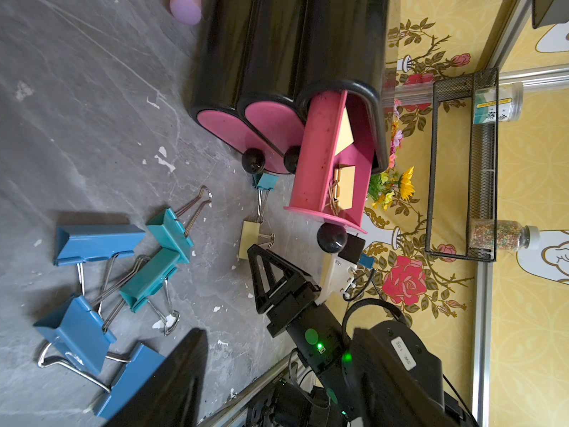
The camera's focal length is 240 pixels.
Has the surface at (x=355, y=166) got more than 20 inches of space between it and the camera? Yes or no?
No
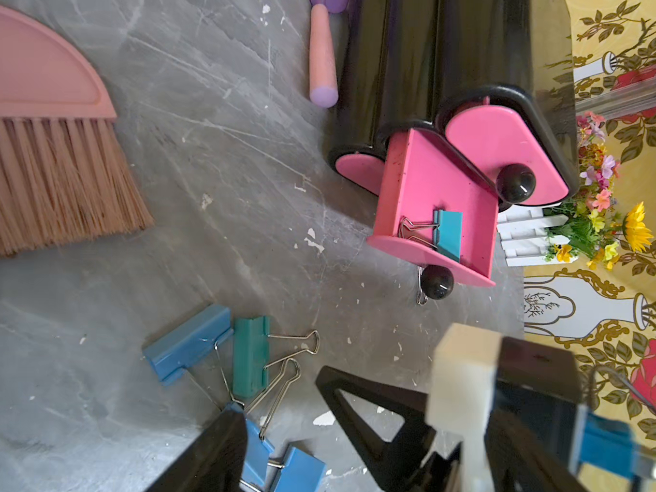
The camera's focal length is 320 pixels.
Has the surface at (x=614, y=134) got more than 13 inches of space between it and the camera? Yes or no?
Yes
